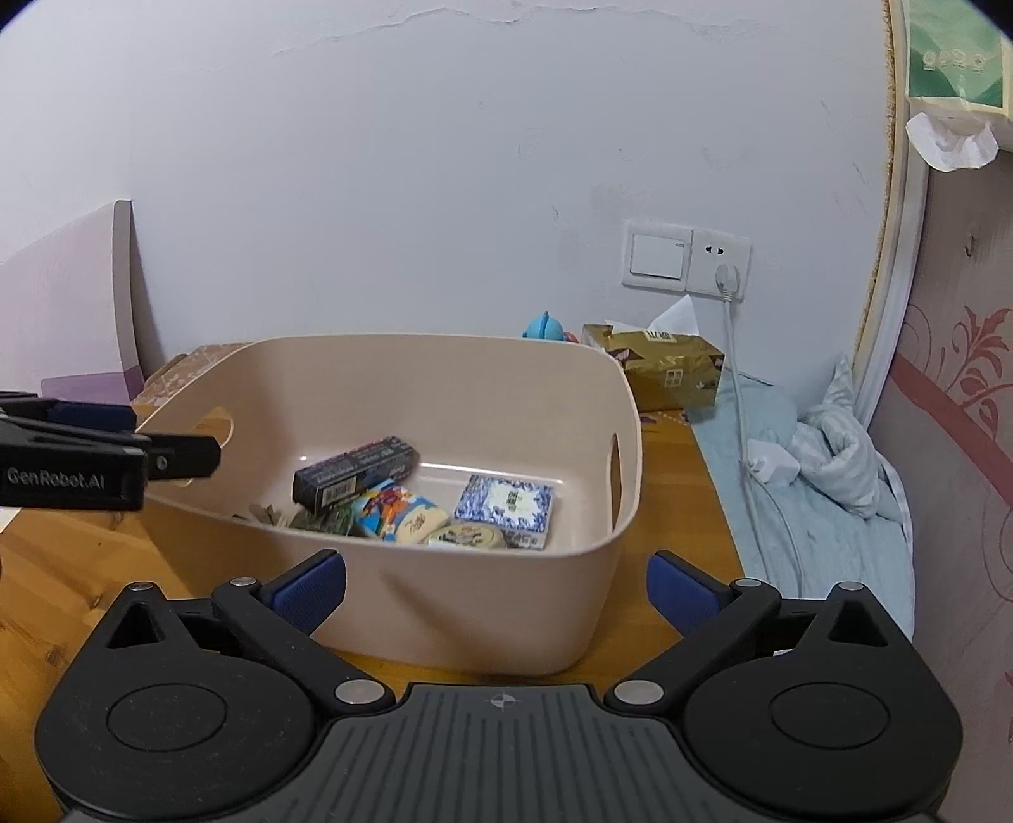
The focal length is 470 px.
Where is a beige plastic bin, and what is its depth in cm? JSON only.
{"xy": [442, 596], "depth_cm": 18.0}
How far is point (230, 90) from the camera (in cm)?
44.4
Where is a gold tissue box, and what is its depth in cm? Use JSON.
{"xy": [665, 367], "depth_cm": 45.2}
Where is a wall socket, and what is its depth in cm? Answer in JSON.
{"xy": [722, 259], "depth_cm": 53.8}
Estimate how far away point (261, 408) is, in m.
0.361
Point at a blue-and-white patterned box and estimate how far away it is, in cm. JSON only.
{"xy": [506, 502], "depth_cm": 32.8}
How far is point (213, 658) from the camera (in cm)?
5.7
